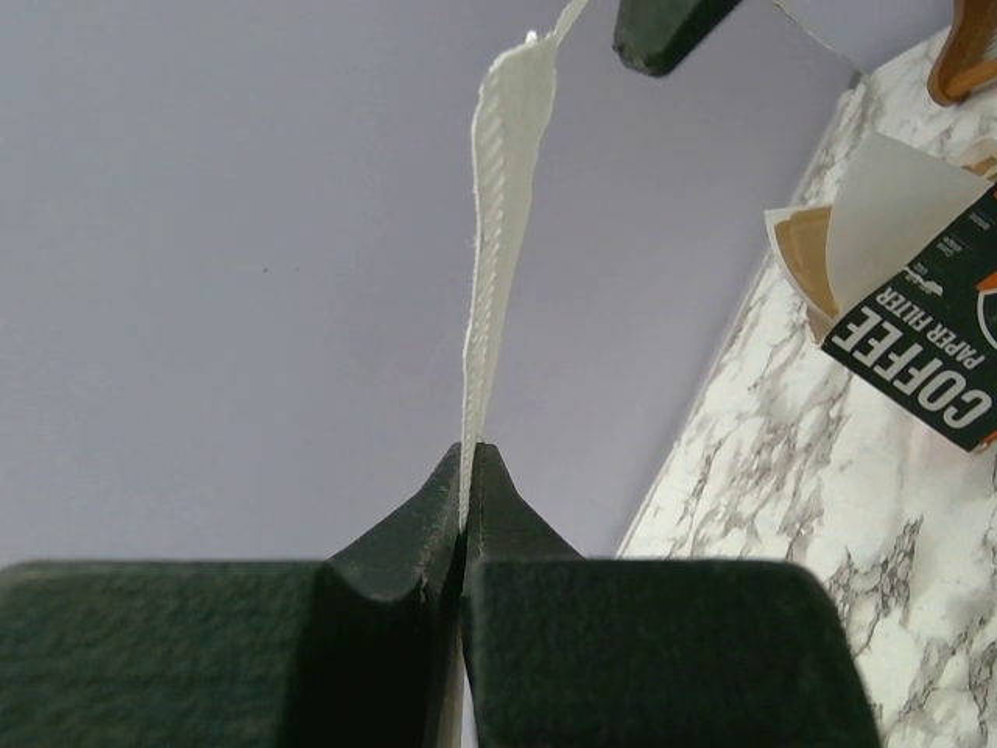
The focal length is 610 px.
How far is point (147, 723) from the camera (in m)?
0.03
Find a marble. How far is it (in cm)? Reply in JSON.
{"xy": [795, 463], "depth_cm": 53.5}
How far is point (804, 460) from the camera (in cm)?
52.7
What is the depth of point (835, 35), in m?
0.80
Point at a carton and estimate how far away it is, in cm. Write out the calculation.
Pixel: (891, 265)
Edges: (880, 136), (880, 391)
Apparent size = 391 - 136 = 255 px
Actual size ~ 15.3 cm
Depth = focal length * actual size / apparent size = 610 * 15.3 / 255 = 36.6 cm
